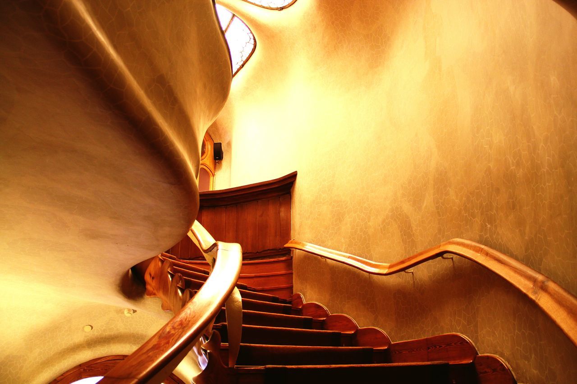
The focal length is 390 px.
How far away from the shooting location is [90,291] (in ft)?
9.59

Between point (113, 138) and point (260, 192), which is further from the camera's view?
point (260, 192)

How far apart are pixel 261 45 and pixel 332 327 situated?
4212mm

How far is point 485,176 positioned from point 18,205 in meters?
2.38

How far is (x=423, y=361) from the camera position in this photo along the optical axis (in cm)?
237

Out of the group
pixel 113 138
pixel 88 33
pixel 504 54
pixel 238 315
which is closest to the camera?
pixel 88 33

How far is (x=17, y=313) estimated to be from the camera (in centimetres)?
330

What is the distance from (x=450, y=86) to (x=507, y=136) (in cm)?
72

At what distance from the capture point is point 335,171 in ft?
13.0

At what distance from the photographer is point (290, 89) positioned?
17.0 ft

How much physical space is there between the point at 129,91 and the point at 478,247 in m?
1.76

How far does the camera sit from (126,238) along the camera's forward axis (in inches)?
81.8

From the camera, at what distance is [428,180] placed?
2.72 m

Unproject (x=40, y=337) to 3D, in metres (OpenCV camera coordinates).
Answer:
(-2.30, 1.35, 3.59)

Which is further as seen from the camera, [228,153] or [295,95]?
[228,153]

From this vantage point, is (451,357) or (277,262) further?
(277,262)

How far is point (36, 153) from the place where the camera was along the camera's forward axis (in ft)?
4.62

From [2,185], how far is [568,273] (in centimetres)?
234

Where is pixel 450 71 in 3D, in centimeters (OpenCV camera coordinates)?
(110, -82, 263)

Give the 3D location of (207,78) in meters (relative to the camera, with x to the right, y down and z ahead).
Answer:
(-0.45, -0.64, 2.16)

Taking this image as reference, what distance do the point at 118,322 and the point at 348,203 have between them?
270 centimetres

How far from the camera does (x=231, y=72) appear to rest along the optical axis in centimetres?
246

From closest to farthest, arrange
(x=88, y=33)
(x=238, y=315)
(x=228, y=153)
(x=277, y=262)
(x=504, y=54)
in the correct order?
(x=88, y=33)
(x=238, y=315)
(x=504, y=54)
(x=277, y=262)
(x=228, y=153)
